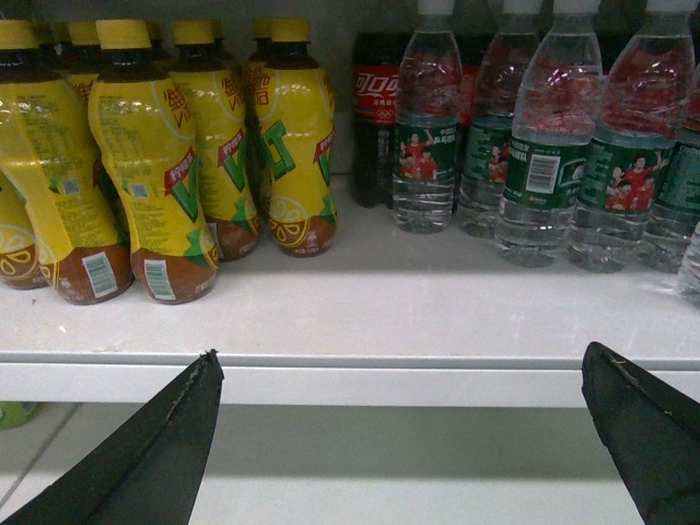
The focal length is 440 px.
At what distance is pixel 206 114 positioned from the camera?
1.131 ft

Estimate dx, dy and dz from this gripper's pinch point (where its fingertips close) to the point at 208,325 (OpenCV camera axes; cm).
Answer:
(-12.4, 1.7, 23.4)

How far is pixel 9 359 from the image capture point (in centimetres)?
30.9

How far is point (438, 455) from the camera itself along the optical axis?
527mm

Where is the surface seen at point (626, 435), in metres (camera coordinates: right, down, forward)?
(0.053, 0.032, 0.086)

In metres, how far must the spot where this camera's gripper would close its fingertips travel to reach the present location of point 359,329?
0.234

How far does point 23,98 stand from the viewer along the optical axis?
0.277 m

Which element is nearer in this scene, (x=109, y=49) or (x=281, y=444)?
(x=109, y=49)

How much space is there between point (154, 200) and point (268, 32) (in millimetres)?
169

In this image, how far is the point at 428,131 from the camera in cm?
41.3

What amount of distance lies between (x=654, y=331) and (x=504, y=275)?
12.3 centimetres

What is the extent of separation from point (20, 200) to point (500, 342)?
0.384 metres

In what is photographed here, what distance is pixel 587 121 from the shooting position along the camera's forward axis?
0.345 meters

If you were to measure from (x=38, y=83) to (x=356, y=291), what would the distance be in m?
0.264

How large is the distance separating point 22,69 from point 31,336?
7.25 inches

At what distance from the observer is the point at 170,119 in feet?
0.949

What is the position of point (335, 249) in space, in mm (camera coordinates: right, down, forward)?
(-24, -24, 441)

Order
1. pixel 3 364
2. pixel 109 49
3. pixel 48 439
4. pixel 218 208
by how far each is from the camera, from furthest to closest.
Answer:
pixel 48 439 → pixel 218 208 → pixel 3 364 → pixel 109 49

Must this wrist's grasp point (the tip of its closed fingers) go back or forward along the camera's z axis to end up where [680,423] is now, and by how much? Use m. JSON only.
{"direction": "back", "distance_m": 0.026}

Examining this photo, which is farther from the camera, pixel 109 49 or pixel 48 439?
pixel 48 439

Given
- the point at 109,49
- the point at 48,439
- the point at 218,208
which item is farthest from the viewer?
the point at 48,439

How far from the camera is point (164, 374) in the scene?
304 millimetres

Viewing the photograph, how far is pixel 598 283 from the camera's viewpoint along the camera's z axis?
388mm

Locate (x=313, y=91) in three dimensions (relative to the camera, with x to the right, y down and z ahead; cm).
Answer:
(-3.7, -14.5, 34.9)

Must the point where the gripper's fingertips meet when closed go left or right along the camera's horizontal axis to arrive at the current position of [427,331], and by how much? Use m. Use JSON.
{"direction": "right", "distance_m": 0.042}

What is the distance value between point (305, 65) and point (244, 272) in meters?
0.184

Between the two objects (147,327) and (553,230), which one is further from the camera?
(553,230)
